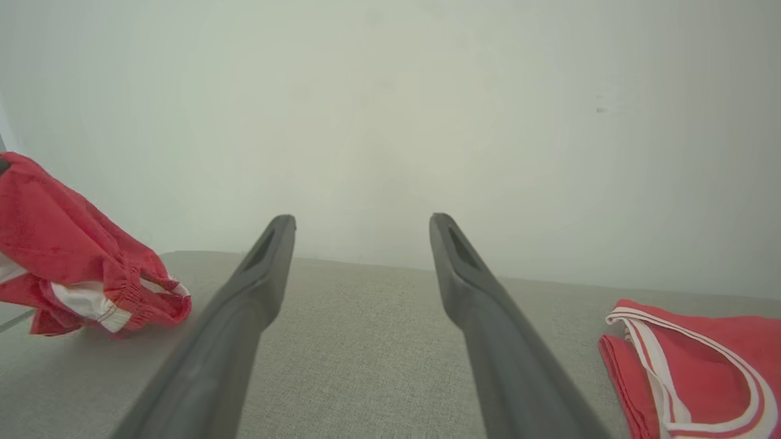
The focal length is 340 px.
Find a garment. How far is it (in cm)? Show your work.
Location: (48, 252)
Endpoints: (20, 304), (92, 205)
Apparent size = √((92 - 20)² + (304 - 205)²) = 122 px
True size ≈ 10.3 cm
Distance = focal length · true size / apparent size = 340 · 10.3 / 122 = 28.7 cm
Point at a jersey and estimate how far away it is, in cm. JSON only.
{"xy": [714, 369], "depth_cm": 21.5}
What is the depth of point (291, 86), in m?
0.585
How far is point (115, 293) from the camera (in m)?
0.312
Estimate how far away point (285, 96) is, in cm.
59.3
